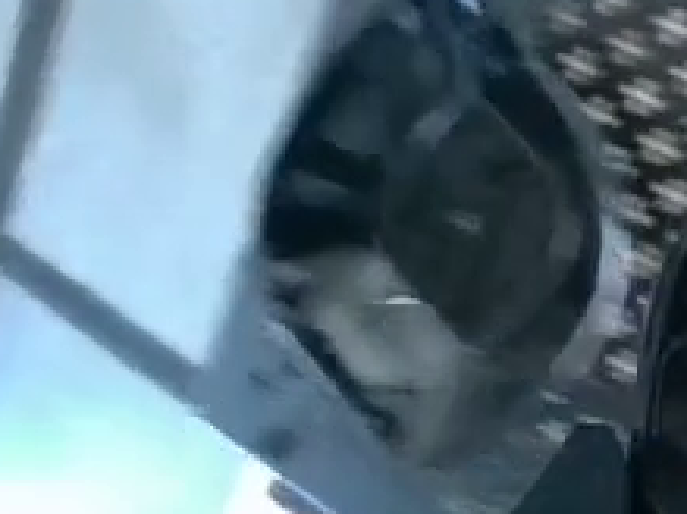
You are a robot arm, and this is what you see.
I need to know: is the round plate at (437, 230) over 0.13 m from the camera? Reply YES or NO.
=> YES
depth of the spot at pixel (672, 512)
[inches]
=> 3.2 in
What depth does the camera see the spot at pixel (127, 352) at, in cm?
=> 171.4 cm
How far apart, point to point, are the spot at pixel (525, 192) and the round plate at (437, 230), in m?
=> 0.021 m
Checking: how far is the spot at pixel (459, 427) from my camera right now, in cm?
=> 22.4 cm
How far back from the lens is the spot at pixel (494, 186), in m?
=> 0.219 m
